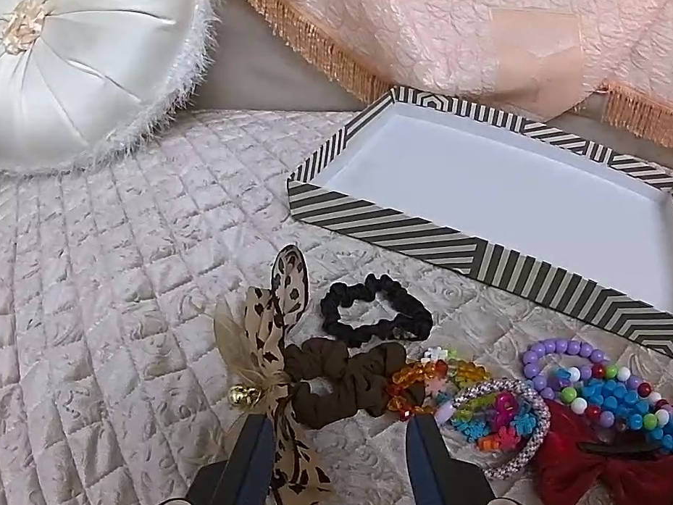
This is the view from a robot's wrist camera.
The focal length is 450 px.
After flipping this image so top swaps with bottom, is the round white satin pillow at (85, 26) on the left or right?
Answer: Left
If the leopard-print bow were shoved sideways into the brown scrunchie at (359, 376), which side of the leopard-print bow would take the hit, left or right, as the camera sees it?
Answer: Right
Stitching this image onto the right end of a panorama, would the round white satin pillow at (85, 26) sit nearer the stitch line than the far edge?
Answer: Yes
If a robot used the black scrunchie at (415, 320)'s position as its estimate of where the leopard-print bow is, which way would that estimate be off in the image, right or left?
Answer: Right
